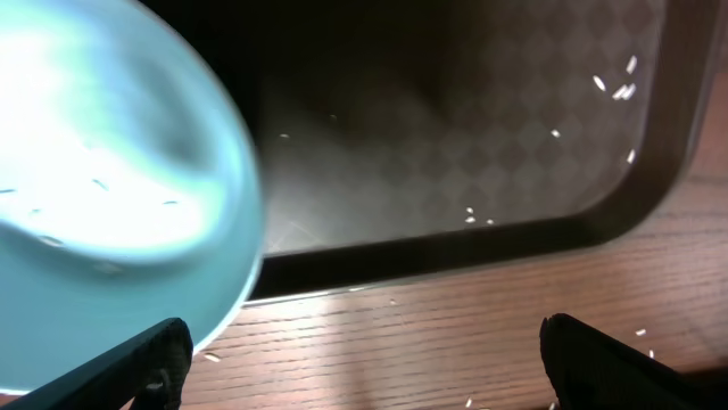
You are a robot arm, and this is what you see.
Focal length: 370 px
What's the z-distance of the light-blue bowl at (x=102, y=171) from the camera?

About 14cm.

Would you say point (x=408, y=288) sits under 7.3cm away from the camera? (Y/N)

N

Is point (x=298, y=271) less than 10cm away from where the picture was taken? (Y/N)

N

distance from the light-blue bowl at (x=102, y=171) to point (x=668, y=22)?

They're about 23cm apart.

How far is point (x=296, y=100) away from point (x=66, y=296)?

Best guess: 11cm.

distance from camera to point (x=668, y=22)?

Close to 15cm.

